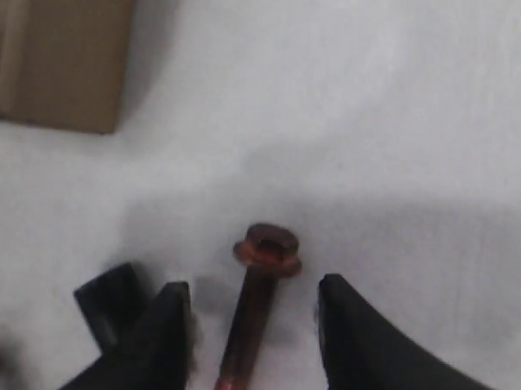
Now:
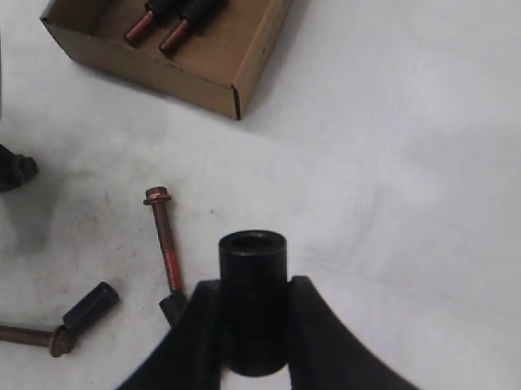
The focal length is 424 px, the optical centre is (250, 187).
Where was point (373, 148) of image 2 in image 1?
[459, 147]
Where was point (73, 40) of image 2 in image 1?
out of view
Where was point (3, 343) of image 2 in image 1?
out of view
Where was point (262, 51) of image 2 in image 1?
out of view
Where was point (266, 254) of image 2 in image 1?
on the gripper
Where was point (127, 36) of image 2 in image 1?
out of view
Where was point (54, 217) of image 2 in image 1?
out of view
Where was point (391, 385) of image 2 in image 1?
on the gripper
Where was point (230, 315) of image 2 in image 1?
on the gripper
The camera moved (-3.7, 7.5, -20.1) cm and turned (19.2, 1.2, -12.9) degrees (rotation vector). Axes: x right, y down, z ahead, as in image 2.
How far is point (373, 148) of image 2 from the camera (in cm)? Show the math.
Same point in image 1: (459, 147)
Lens distortion: small
Corrected for the turn = (459, 147) rotated by (-19.2, -1.2, 12.9) degrees = (444, 339)
Disparity in y = 339 - 148 = 191 px
Pixels from centre = 339 - 187 = 152 px
Depth = (focal length · move down - pixels from centre · move ahead) / disparity = (424 · 7.5 - 152 · (-20.1)) / 191 = (3180 - (-3055.2)) / 191 = 6235.2 / 191 = 32.6 cm
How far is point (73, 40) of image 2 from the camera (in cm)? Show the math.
Same point in image 1: out of view, so can't triangulate
Estimated depth ≈ 31.3 cm
